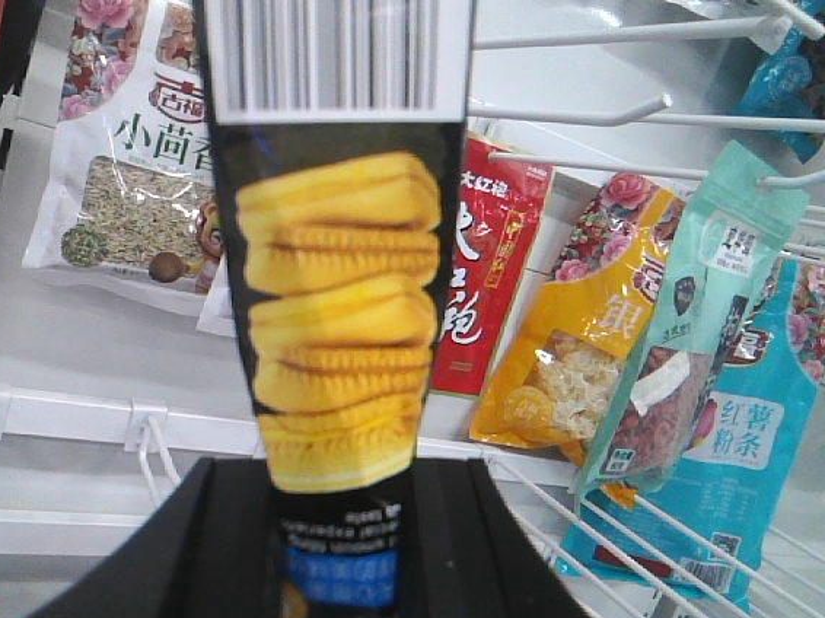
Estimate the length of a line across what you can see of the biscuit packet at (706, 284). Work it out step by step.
Real span ≈ 17.5 cm
Edge pixels: (607, 483), (767, 164)
Span in the image = √((767 - 607)² + (483 - 164)²) = 357 px
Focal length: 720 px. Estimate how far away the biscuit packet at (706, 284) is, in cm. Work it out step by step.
Depth = focal length × real span / span in the image = 720 × 17.5 / 357 = 35.3 cm
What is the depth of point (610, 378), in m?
0.668
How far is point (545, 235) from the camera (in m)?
0.672
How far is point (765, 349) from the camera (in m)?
0.707
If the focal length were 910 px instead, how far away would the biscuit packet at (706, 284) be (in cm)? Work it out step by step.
Depth = focal length × real span / span in the image = 910 × 17.5 / 357 = 44.6 cm
